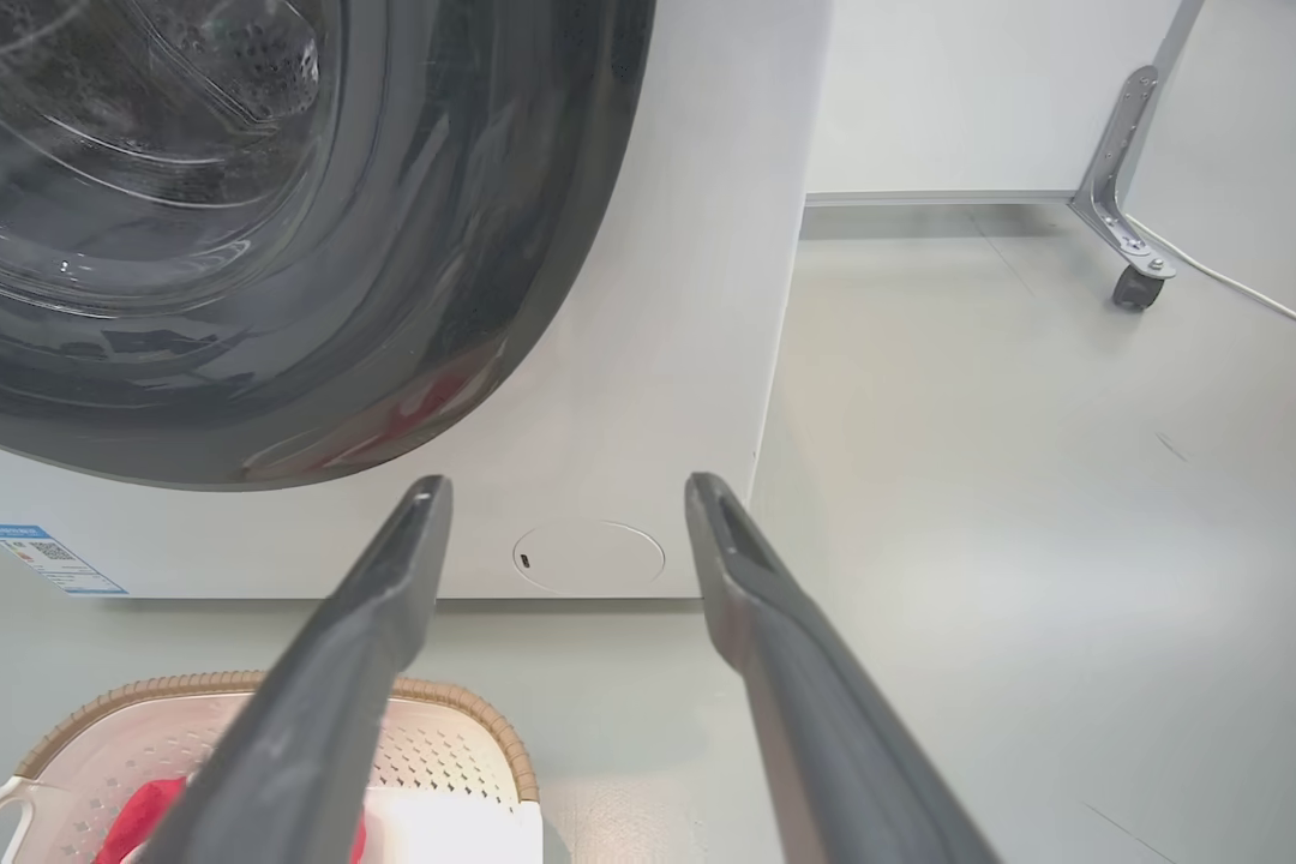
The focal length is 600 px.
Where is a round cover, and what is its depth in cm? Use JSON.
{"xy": [591, 557], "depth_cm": 46.3}
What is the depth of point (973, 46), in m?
0.704
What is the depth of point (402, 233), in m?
0.262
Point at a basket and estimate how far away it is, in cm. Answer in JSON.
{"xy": [445, 756], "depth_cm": 38.3}
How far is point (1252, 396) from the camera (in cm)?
64.1
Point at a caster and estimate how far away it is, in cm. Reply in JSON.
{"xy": [1137, 287], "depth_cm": 73.6}
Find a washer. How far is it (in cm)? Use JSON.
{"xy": [639, 361], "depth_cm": 32.8}
